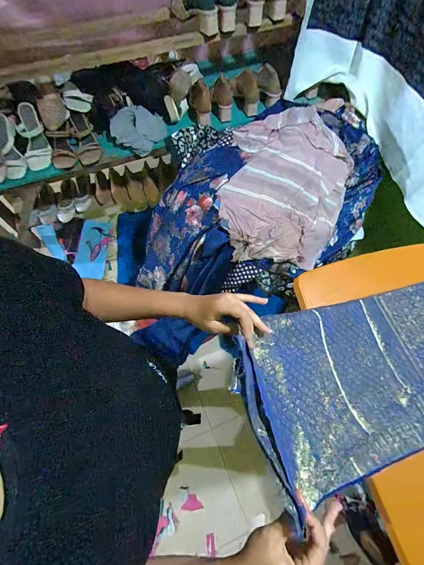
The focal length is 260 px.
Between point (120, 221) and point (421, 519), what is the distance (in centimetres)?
200.0

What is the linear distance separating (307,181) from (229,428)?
3.602 ft

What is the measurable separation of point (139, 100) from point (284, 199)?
2.689 ft

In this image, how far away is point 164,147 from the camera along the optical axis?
1.061 m

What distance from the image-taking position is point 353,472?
1.260 feet

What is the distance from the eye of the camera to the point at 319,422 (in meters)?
0.416

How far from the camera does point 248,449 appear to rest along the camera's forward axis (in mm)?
1146

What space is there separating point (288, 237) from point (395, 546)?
3.960 feet

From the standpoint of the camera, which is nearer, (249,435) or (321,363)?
(321,363)

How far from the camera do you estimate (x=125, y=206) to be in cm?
156.1

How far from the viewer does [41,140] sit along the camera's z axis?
0.932m

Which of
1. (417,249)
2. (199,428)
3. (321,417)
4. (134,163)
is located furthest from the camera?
(134,163)

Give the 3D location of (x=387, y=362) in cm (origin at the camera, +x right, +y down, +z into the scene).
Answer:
(38.5, 17.6, 56.6)

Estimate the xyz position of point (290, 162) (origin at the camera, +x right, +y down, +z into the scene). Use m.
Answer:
(0.252, -0.383, 0.821)

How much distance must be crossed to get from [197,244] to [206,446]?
93.9cm

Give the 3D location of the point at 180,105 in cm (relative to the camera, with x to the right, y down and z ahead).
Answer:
(-12.9, -72.2, 104.8)

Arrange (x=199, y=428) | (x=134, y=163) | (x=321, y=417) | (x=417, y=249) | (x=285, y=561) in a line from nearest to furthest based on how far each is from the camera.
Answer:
(x=285, y=561) → (x=321, y=417) → (x=417, y=249) → (x=199, y=428) → (x=134, y=163)

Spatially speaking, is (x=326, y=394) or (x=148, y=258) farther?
(x=148, y=258)

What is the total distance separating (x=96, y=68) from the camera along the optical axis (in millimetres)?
969

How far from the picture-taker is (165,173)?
1.472 metres

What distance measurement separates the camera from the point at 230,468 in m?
1.128

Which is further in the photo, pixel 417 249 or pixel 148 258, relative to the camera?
pixel 148 258

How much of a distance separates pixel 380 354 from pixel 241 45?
4.381ft
